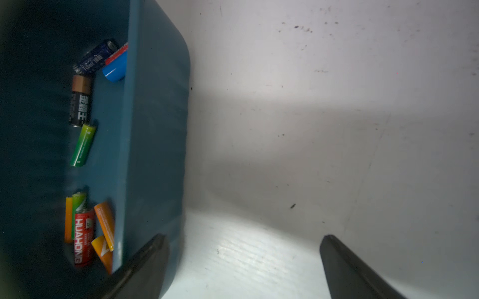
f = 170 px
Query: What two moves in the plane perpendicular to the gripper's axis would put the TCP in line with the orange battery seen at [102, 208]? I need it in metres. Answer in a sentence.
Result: To center the orange battery seen at [102, 208] on the tool axis, the gripper moves 0.132 metres left and 0.030 metres down.
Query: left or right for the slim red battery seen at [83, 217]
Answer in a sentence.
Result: In the photo, the slim red battery seen at [83, 217] is found to the left of the gripper.
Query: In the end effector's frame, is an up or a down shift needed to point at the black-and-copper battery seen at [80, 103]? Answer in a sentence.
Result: To aim directly at the black-and-copper battery seen at [80, 103], the end effector must shift, in its own frame, up.
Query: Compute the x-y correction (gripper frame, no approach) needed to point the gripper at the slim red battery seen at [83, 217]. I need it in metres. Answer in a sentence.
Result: The in-plane displacement from the gripper axis to the slim red battery seen at [83, 217] amounts to 0.151 metres left and 0.039 metres down.
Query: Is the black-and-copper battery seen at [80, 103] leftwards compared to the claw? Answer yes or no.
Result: yes
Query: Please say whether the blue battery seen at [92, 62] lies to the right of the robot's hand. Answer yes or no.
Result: no
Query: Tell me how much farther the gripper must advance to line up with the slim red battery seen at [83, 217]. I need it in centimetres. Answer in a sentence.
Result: Projected onto the approach axis, the distance from the fingertips to the slim red battery seen at [83, 217] comes to 5.3 centimetres.
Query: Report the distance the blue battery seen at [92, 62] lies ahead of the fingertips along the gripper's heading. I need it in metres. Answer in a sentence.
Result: Only counting the approach direction, the blue battery seen at [92, 62] is forward of the fingertip plane by 0.118 metres.
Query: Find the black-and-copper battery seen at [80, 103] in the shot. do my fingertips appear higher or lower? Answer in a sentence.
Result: In the shot, the fingertips appear lower than the black-and-copper battery seen at [80, 103].
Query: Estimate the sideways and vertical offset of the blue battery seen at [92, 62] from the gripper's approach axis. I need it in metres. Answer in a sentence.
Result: To line the gripper up with the blue battery seen at [92, 62] in its own frame, it should move 0.146 metres left and 0.085 metres up.
